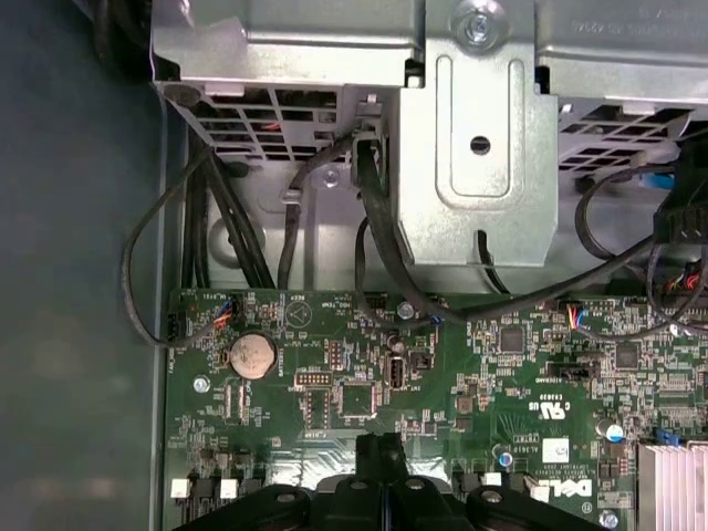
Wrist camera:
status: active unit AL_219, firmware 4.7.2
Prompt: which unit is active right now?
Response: the active unit is AL_219.

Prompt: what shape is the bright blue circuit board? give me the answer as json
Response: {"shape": "rectangular", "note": "the circuit board is green, not bright blue"}

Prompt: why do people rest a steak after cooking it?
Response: resting lets the juices settle so less runs out when you cut it.

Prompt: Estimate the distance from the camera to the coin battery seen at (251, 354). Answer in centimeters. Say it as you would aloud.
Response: Twenty centimetres.

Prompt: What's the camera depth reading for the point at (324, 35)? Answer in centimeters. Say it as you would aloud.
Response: Thirteen centimetres.

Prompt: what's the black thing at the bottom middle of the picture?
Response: that's the robot's or hand-held device's black gripper.

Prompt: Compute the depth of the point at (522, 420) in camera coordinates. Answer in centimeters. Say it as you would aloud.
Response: Twenty-one centimetres.

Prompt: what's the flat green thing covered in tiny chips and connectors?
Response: it's a circuit board, likely a computer motherboard.

